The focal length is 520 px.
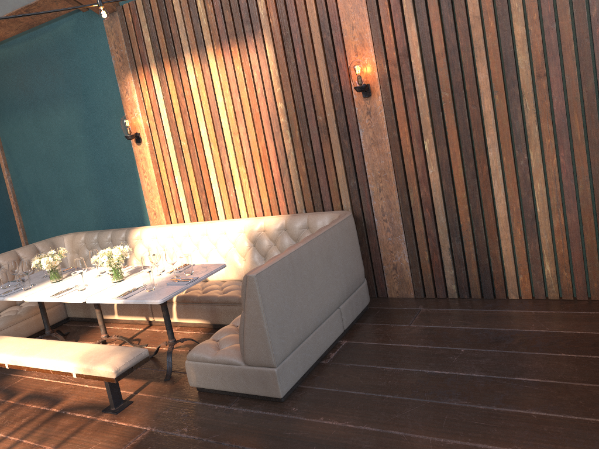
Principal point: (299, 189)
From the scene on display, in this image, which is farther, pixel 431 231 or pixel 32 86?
pixel 32 86

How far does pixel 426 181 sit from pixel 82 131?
4227 mm

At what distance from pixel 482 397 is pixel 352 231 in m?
1.73

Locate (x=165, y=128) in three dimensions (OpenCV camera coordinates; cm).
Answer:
(-143, -65, 552)

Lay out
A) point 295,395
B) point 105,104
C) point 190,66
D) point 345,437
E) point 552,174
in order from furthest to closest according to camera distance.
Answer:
1. point 105,104
2. point 190,66
3. point 552,174
4. point 295,395
5. point 345,437

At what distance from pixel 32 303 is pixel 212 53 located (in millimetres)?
3312

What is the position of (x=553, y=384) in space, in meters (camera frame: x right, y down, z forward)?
(1.42, 1.10, 2.90)

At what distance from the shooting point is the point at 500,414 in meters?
2.73

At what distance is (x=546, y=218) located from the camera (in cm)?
388

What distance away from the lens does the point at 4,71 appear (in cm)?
674

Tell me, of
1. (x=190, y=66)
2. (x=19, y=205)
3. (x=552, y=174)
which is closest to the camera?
(x=552, y=174)

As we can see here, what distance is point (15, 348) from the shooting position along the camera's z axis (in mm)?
4005

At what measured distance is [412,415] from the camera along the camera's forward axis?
2.86 meters

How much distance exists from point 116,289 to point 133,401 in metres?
0.88

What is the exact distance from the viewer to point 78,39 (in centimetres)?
596

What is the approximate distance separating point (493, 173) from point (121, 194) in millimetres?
4204

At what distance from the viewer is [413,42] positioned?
13.4ft

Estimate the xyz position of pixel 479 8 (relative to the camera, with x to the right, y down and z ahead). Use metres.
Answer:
(1.32, -1.33, 3.80)

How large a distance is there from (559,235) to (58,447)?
372 centimetres

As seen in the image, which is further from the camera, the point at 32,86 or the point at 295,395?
the point at 32,86

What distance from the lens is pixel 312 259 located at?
3.70 m

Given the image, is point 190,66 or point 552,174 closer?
point 552,174

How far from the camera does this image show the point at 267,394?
3245 mm
